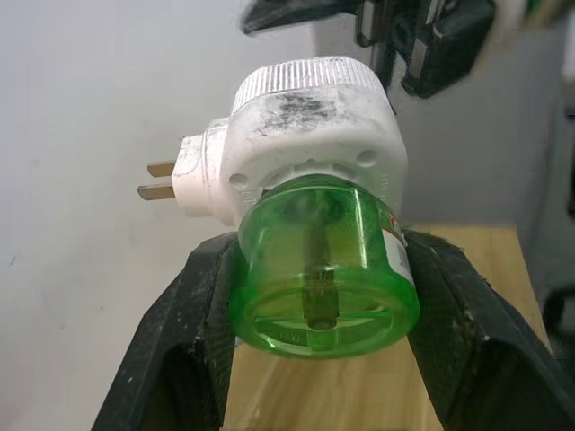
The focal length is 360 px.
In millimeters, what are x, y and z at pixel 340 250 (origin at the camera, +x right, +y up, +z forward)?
(11, -8, 71)

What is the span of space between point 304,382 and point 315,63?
31.1 centimetres

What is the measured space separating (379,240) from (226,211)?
0.048 meters

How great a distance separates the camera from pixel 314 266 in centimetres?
7.0

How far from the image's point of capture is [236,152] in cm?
8.9

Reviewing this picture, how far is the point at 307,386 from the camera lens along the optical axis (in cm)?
33.1

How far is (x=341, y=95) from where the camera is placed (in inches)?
3.63

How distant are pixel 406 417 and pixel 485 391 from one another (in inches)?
10.61

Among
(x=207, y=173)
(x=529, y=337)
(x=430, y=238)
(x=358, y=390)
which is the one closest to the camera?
(x=529, y=337)

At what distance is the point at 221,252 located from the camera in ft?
0.262

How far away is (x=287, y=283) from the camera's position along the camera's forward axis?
0.069 m

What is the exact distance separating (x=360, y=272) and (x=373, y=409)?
28.3 cm

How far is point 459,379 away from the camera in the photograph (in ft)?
0.207

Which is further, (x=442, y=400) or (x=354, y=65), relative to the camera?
(x=354, y=65)

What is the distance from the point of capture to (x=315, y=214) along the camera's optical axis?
77 millimetres

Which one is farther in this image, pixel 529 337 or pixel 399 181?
pixel 399 181

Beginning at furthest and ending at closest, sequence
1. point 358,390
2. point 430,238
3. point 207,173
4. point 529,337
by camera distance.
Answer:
point 358,390, point 207,173, point 430,238, point 529,337

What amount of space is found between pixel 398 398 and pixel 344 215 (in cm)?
28.9

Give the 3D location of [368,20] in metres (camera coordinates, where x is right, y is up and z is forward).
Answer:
(0.033, 0.076, 0.136)

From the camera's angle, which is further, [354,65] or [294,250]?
[354,65]

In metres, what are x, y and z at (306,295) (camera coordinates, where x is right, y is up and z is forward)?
(0.004, -0.016, 0.070)

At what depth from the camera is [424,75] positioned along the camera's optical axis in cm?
13.5

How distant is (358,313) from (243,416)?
299 millimetres
